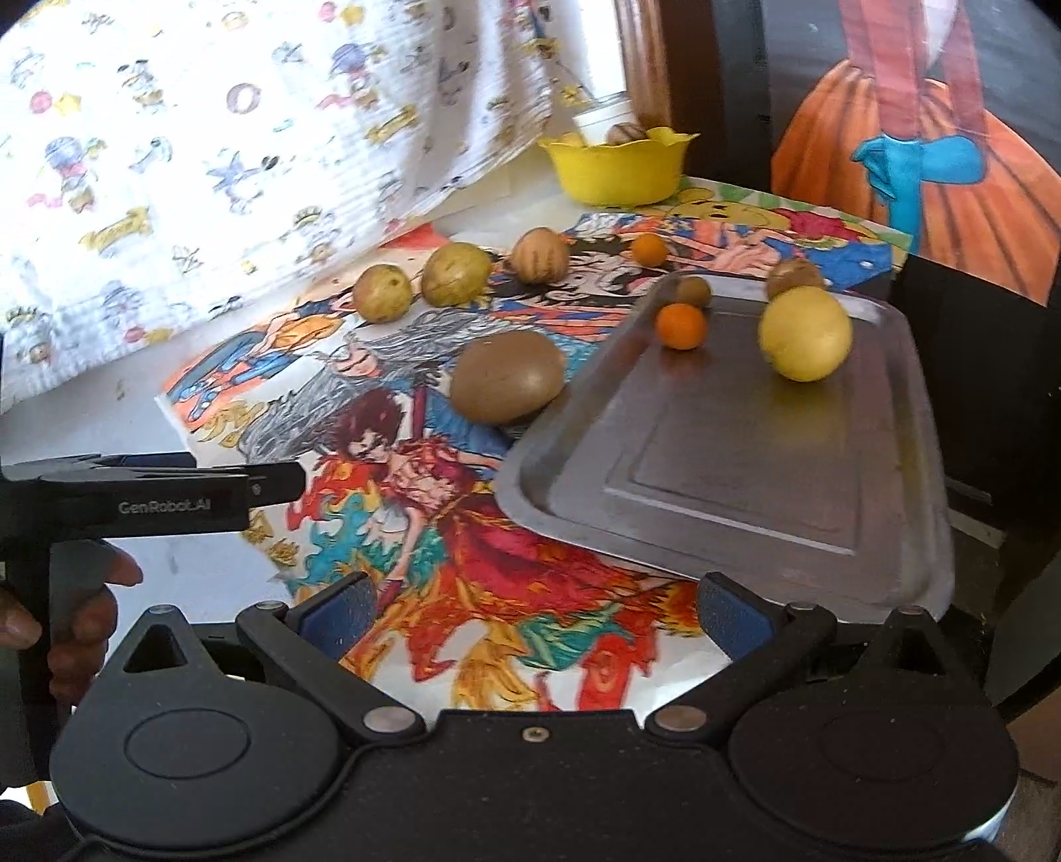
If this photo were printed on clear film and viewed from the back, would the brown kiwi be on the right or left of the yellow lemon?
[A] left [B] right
[B]
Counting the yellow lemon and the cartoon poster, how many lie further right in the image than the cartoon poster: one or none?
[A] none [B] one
[B]
